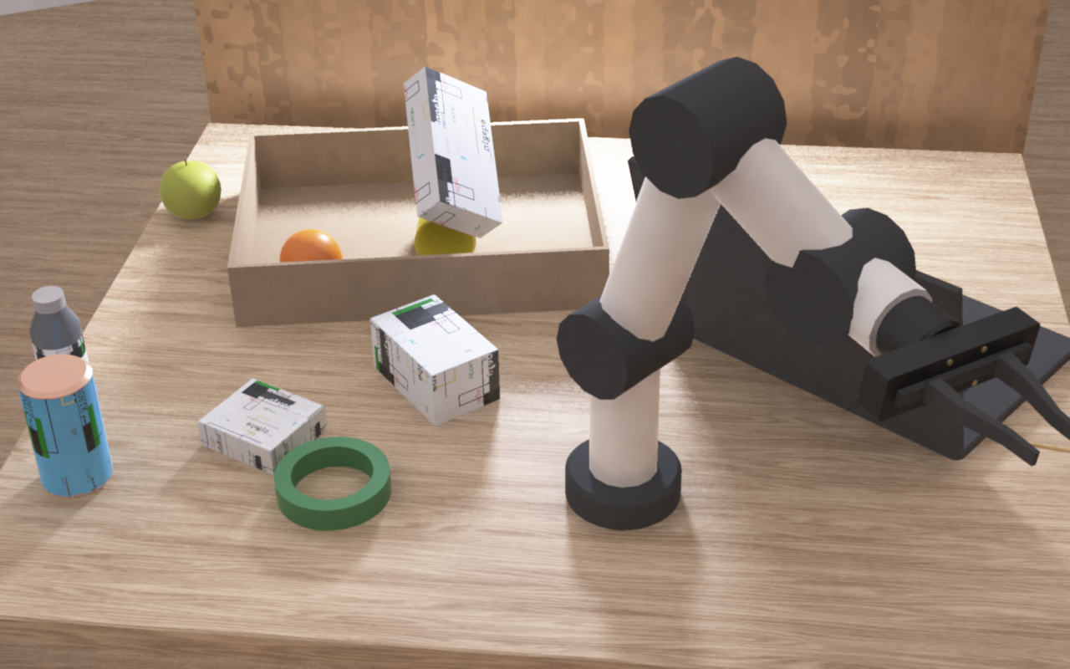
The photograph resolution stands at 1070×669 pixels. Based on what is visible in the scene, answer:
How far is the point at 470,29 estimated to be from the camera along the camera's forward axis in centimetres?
204.9

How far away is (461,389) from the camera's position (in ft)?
5.166

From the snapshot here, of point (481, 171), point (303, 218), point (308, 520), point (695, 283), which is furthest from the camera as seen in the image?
point (303, 218)

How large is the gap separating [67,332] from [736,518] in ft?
2.190

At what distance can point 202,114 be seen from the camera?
4.144 meters

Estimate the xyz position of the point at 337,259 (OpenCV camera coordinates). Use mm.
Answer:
(-207, -78, 1693)

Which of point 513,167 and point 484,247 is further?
point 513,167

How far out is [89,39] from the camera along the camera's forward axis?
178.52 inches

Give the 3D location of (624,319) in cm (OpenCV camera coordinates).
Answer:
(7.4, -1.2, 133.3)

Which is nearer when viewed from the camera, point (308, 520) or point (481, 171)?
point (308, 520)

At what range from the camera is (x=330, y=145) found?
1.939 m

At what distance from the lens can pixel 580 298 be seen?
173.4 cm

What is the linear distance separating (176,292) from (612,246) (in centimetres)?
49.1

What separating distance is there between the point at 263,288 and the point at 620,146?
557mm

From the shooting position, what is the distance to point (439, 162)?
1727 millimetres

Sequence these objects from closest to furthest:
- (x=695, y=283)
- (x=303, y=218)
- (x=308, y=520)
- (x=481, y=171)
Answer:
(x=308, y=520)
(x=695, y=283)
(x=481, y=171)
(x=303, y=218)

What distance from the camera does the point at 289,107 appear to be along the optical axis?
214.1 cm

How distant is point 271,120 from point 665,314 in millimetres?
982

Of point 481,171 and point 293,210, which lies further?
point 293,210

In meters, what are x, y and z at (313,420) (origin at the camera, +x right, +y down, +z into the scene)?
(-0.213, 0.082, 1.550)

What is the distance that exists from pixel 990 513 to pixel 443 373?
0.522 meters

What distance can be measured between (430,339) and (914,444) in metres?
0.478

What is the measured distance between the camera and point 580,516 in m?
1.458
